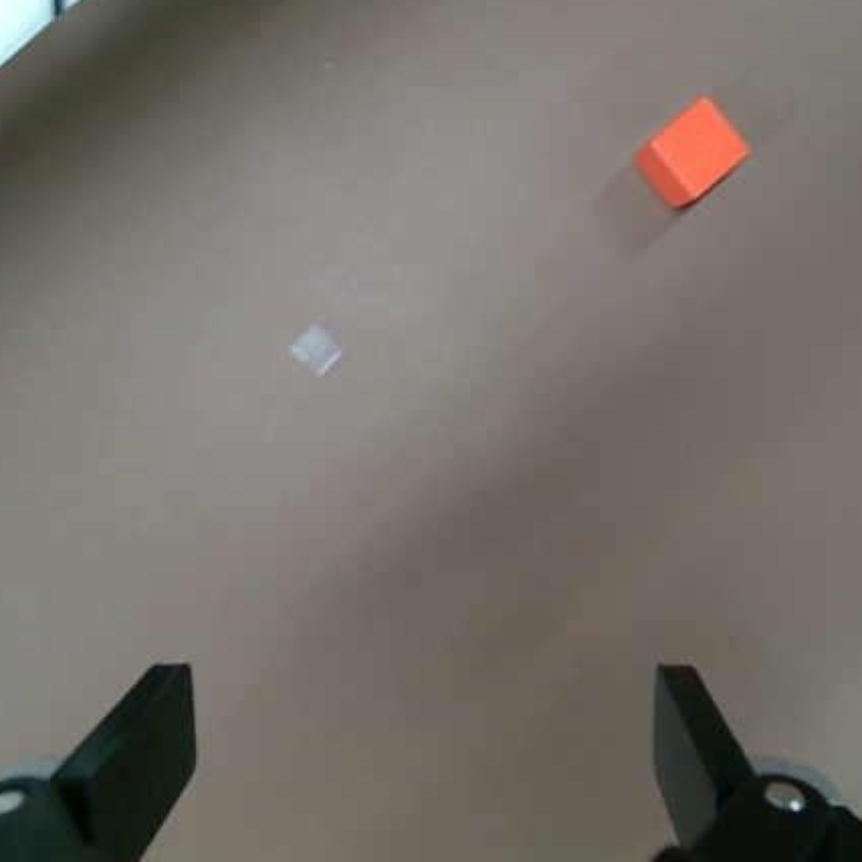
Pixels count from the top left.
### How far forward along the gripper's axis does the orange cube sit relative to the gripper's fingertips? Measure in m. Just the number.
0.370

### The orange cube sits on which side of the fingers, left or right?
right

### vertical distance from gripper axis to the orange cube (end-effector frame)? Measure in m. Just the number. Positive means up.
+0.187

